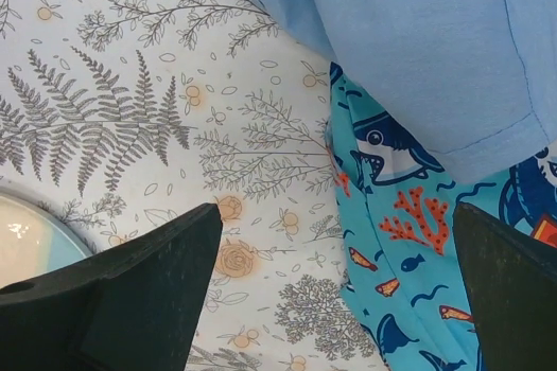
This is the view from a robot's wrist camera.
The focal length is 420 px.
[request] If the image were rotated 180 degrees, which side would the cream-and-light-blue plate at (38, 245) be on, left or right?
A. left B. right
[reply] B. right
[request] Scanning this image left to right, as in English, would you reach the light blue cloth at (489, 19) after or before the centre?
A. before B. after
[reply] B. after
